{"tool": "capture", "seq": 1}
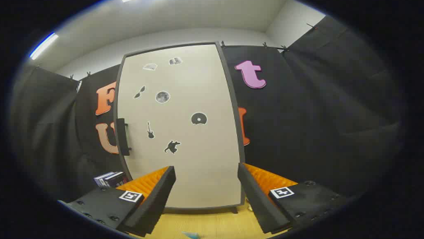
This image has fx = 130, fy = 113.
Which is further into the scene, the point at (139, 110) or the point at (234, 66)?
That would be the point at (234, 66).
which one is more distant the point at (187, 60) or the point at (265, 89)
The point at (265, 89) sits farther back.
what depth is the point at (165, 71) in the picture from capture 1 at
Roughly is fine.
Maybe 400 mm.
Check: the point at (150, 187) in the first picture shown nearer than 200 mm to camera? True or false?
true
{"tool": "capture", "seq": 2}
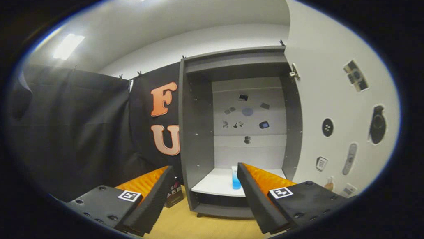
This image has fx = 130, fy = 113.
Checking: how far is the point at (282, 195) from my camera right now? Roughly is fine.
68 mm.
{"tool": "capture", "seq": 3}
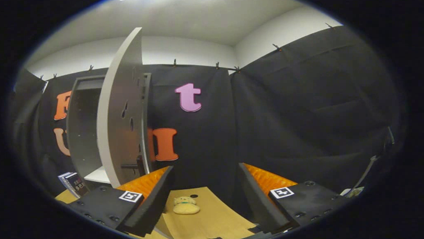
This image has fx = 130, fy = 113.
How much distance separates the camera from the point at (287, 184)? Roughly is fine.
Close to 87 mm.
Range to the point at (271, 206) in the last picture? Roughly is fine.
I'd estimate 61 mm.
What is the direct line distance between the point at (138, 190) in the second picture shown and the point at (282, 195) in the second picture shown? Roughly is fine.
107 mm or so.
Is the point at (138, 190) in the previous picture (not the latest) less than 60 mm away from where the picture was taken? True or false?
false
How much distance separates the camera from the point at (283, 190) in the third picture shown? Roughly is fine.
Around 72 mm.
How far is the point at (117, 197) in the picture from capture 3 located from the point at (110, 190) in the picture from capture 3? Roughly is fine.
Looks like 12 mm.
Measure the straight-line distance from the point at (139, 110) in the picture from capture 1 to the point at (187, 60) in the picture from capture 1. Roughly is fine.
approx 249 mm
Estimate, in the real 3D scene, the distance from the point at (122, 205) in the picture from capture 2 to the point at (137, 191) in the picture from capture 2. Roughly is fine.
Roughly 27 mm in a straight line.
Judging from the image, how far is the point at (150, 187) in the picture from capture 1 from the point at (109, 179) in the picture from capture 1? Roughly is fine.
They're about 654 mm apart.
